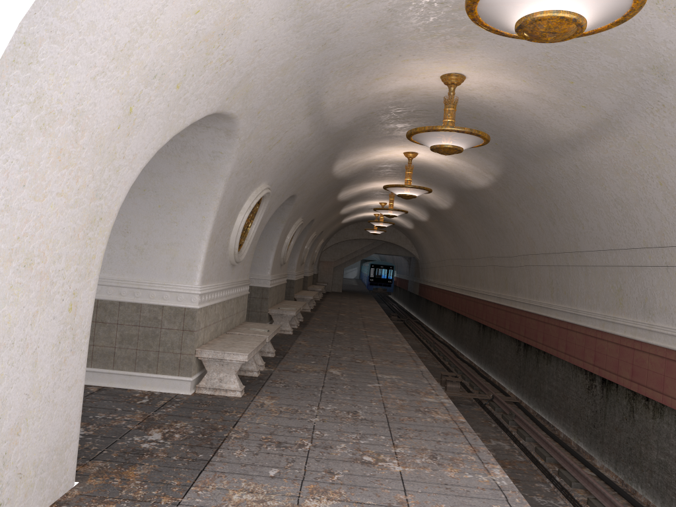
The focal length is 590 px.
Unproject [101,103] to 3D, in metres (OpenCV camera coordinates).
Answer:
(-1.28, -0.81, 3.16)

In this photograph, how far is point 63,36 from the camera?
258 centimetres

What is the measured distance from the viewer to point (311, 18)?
4.57 meters

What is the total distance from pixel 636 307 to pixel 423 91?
4.07 metres

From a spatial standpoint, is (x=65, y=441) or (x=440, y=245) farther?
(x=440, y=245)

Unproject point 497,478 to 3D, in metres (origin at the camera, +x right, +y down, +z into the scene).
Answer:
(1.30, 1.83, 4.77)

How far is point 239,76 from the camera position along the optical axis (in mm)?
4621

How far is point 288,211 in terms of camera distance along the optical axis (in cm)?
1207

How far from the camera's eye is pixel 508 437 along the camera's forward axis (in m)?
10.2

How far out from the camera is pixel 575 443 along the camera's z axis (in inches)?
377

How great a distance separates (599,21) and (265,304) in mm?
10025

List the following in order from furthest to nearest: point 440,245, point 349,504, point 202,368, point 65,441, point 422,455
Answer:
point 440,245
point 202,368
point 422,455
point 349,504
point 65,441

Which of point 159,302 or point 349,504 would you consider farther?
point 159,302

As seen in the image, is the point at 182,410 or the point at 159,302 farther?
the point at 159,302

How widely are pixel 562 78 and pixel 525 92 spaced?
791mm

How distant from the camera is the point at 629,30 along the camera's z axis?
4935 mm

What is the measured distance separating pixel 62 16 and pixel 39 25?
5.0 inches

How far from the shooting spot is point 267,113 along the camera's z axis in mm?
5912

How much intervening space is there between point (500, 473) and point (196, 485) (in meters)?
2.50

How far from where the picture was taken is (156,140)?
408 centimetres

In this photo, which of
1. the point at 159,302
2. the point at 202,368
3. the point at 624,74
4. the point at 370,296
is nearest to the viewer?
the point at 624,74

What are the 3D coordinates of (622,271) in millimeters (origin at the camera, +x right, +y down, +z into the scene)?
(3994, 255, 8209)

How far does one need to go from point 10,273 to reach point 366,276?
4718 centimetres
